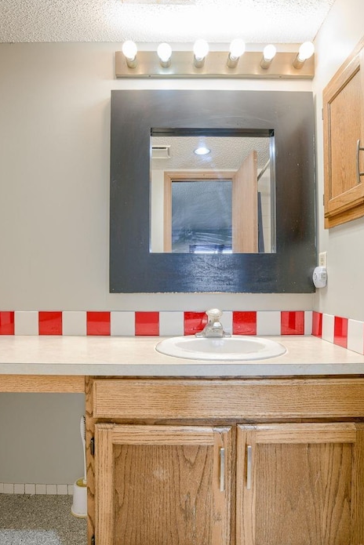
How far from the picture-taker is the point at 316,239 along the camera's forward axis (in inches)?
78.3

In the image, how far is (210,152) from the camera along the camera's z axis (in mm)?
1983

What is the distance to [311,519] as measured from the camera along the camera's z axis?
1.39m

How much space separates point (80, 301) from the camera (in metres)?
2.01

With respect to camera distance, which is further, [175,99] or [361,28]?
[175,99]

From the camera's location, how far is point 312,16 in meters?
1.85

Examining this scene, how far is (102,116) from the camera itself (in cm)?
203

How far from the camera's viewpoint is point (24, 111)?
2.03m

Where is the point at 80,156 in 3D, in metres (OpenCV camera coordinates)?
(-0.49, -0.56, 2.03)

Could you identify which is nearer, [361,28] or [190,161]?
[361,28]

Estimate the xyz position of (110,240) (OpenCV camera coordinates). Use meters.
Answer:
(-0.34, -0.15, 1.96)

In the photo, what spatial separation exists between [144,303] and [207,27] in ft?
4.26

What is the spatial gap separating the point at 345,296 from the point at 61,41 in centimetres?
177

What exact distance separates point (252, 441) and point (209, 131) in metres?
1.38

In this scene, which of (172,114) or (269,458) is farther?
(172,114)

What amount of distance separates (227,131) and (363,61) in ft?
2.26

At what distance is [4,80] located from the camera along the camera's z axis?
6.65 feet

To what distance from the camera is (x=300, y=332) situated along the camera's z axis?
2012 mm

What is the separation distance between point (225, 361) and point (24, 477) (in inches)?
52.0

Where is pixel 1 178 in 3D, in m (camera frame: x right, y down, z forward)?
(-0.87, -0.45, 2.02)

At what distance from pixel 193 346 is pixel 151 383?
1.42ft
